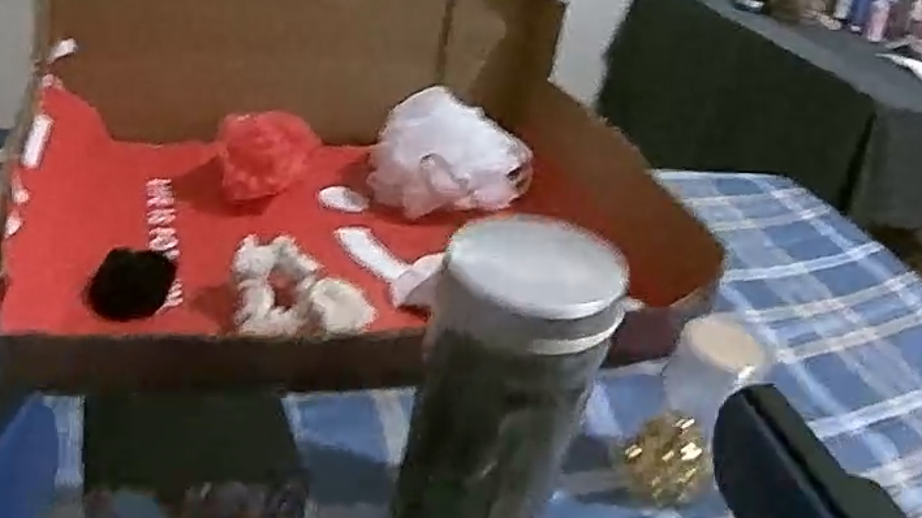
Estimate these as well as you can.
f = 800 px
Wider than 1 inch? I mean the red pom-pom.

yes

Can you estimate how far the red pom-pom seen at column 261, row 150 is from the brown cardboard box seen at column 181, row 39 (inches)? No need to be exact. Just the number.

5

In this picture, how far from the camera is the red pom-pom (inches)? No need to be exact. Just the number.

19

